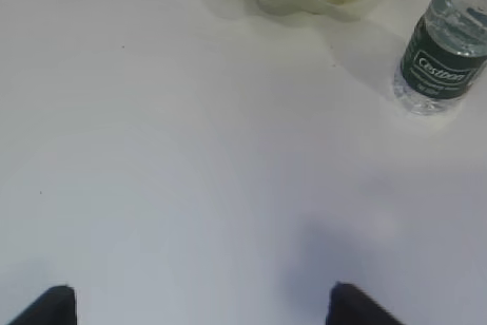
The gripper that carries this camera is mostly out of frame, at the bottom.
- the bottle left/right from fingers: 184 millimetres right.
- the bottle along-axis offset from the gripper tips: 264 millimetres.
